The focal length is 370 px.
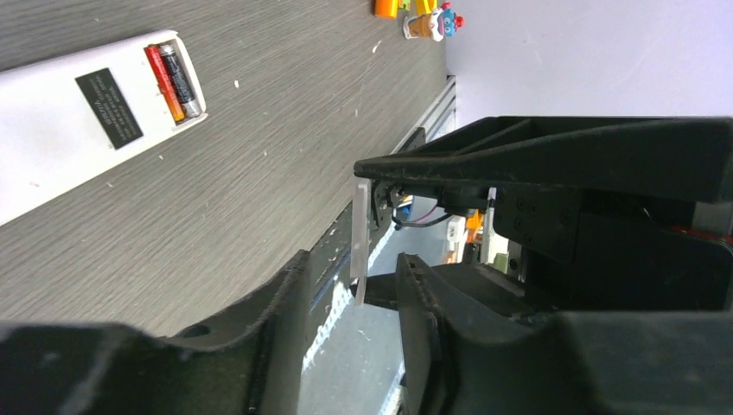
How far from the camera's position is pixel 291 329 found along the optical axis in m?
0.093

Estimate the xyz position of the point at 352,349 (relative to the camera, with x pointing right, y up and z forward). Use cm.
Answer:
(-2.1, -20.7, 54.7)

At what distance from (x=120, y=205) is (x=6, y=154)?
6.7 cm

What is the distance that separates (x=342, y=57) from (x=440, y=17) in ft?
0.580

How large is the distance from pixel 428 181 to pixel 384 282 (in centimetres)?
5.0

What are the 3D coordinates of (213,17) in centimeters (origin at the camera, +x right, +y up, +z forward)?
(-10.3, 12.8, 24.8)

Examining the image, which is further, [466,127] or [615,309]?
[466,127]

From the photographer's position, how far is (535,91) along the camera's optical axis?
72.5cm

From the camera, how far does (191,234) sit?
10.37 inches

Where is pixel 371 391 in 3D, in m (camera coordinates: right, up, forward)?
(0.008, -0.319, 0.648)

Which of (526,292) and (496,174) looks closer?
(496,174)

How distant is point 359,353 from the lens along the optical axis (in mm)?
570

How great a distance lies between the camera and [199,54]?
24.4 centimetres

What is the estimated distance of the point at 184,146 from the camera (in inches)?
9.71

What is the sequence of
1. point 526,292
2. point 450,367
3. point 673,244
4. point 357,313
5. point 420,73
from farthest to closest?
point 420,73 → point 357,313 → point 526,292 → point 673,244 → point 450,367

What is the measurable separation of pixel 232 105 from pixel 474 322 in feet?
0.841

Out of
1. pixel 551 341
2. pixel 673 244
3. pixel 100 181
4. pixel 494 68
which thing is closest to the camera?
pixel 551 341

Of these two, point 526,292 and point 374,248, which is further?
point 374,248

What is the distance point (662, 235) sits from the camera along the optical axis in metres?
0.122

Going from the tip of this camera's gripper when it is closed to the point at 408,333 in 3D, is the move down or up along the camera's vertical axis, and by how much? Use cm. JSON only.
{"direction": "down", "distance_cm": 1.8}

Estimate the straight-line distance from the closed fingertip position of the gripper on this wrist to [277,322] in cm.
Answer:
7.4

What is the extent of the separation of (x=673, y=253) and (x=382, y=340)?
0.582 metres

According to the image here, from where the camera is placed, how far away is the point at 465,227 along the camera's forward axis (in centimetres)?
103.3

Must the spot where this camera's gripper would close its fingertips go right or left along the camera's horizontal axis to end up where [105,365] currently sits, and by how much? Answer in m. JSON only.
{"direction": "left", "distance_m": 0.019}

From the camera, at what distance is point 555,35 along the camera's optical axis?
2.138 ft

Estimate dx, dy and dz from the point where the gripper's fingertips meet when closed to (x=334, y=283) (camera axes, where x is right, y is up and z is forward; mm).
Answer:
(-37, -73, 309)
